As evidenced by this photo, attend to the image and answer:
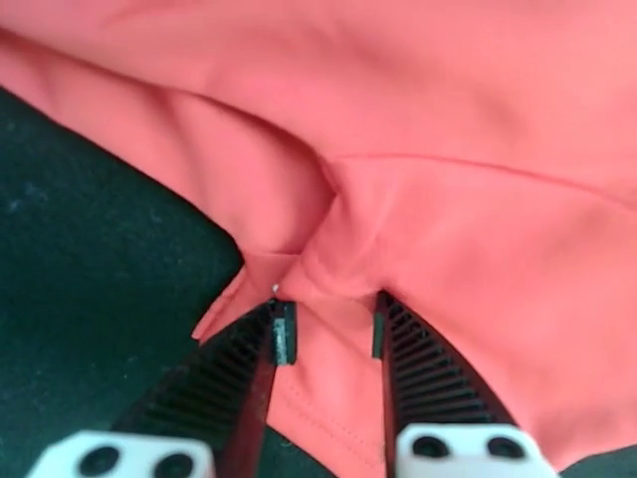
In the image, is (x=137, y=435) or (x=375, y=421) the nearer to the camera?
(x=137, y=435)

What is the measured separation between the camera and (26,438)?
17.1 centimetres

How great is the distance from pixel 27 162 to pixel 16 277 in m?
0.038

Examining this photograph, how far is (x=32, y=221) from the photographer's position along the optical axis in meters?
0.130

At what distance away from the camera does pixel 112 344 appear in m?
0.150

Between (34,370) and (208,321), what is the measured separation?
0.066 metres

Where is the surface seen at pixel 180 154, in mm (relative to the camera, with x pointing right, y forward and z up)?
(-34, 116, 20)

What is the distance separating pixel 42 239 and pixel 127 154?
1.68 inches

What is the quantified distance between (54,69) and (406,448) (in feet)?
0.362

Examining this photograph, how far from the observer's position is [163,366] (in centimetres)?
15.6

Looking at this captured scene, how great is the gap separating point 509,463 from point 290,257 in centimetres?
7.4

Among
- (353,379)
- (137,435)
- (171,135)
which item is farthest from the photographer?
(353,379)

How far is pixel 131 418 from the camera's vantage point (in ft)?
0.272

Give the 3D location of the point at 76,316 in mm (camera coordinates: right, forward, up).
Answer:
(-76, 145, -27)

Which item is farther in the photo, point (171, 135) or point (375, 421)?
point (375, 421)

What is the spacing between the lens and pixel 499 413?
0.274ft

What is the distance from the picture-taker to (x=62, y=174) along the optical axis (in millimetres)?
124

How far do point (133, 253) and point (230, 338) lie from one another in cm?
4.7

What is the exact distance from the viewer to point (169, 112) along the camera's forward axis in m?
0.111

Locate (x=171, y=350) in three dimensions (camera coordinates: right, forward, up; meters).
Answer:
(-0.047, 0.152, -0.039)

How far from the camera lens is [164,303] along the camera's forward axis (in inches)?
5.63

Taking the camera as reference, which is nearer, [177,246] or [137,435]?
[137,435]

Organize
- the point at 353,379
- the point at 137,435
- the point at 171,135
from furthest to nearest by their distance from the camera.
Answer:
the point at 353,379
the point at 171,135
the point at 137,435
